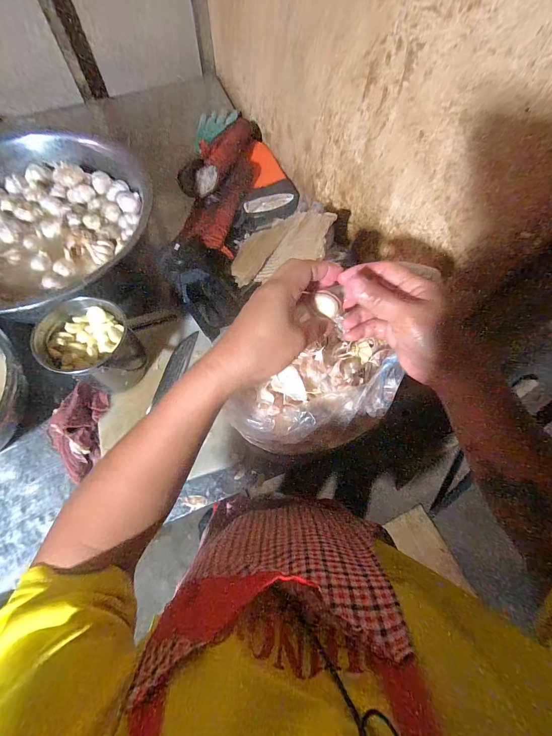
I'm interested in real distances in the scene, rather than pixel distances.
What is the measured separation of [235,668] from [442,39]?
0.549m

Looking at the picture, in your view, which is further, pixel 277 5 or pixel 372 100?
pixel 277 5

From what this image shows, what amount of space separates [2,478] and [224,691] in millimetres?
569

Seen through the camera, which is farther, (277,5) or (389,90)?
(277,5)

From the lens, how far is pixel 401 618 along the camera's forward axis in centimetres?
21.5

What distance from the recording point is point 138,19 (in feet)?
3.039

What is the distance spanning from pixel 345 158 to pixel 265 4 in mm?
369

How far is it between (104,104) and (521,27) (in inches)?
48.24

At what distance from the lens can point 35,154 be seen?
2.084ft

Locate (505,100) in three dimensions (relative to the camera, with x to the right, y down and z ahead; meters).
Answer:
(0.198, -0.231, 0.263)

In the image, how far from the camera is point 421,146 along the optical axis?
35.9 centimetres

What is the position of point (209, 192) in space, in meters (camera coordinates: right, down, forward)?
(-0.154, -0.409, 0.709)

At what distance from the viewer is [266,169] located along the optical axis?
747 mm

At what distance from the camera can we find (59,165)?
63.6 centimetres

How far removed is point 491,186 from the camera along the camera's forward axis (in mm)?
302

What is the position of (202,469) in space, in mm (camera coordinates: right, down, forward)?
(-128, 177, 533)

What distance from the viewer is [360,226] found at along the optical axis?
53.2cm

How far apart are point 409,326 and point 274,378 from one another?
0.635 ft

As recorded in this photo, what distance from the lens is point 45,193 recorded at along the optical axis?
25.59 inches

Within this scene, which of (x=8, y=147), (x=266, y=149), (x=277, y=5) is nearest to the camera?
(x=277, y=5)

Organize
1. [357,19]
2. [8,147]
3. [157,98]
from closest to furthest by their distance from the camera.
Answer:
[357,19], [8,147], [157,98]

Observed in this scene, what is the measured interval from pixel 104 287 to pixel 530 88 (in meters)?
0.571

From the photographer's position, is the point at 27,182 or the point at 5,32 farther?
the point at 5,32
